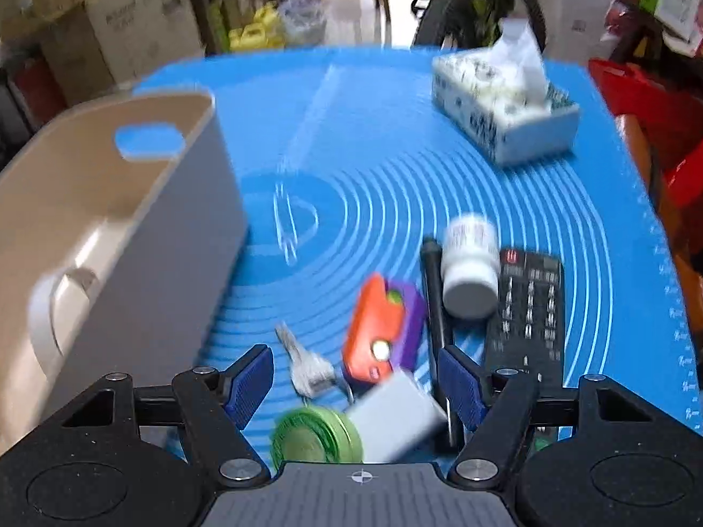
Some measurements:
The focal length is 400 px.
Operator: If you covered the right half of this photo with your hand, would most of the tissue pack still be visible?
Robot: no
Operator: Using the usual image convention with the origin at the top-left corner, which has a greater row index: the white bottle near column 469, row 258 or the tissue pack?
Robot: the white bottle
